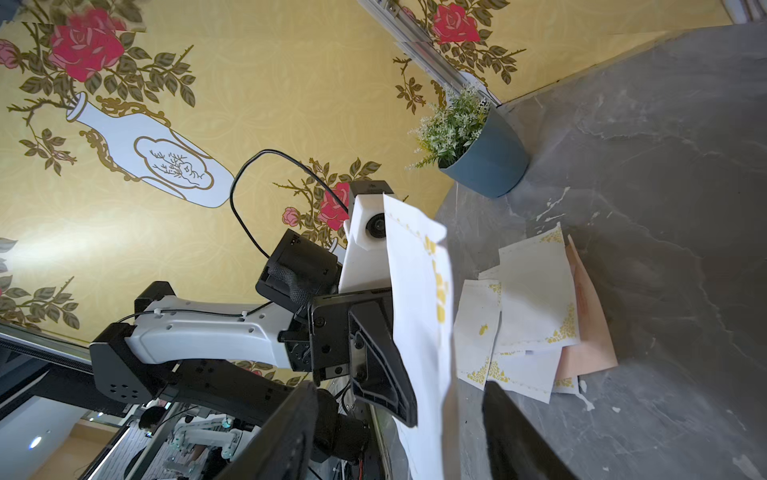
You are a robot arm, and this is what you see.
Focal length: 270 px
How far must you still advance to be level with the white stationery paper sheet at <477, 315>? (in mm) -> 271
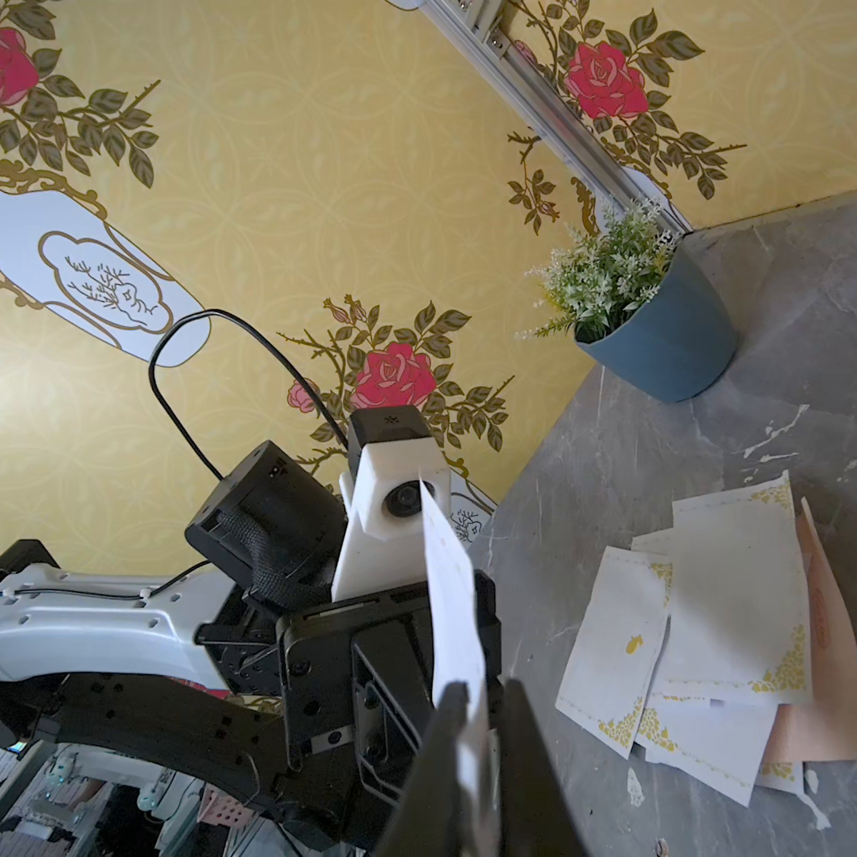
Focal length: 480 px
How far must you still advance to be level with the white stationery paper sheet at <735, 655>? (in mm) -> 158
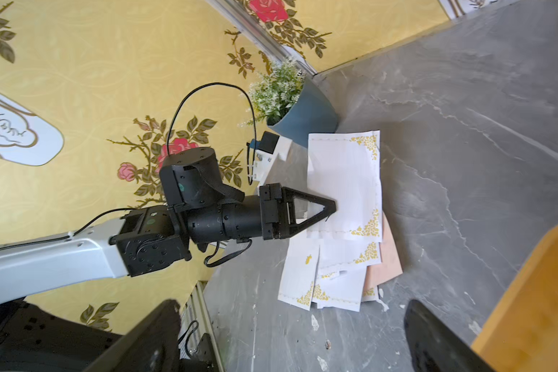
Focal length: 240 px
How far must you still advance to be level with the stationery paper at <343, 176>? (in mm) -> 220
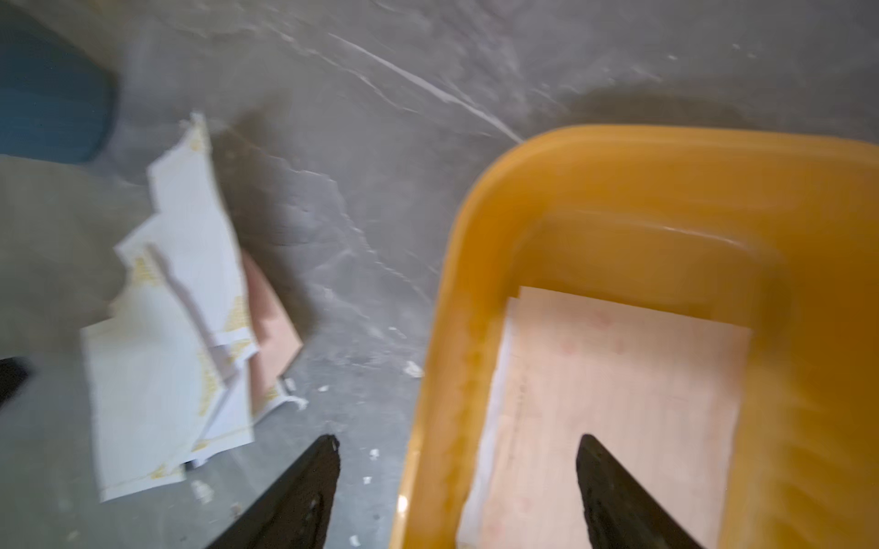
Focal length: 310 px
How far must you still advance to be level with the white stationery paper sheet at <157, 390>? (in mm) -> 138
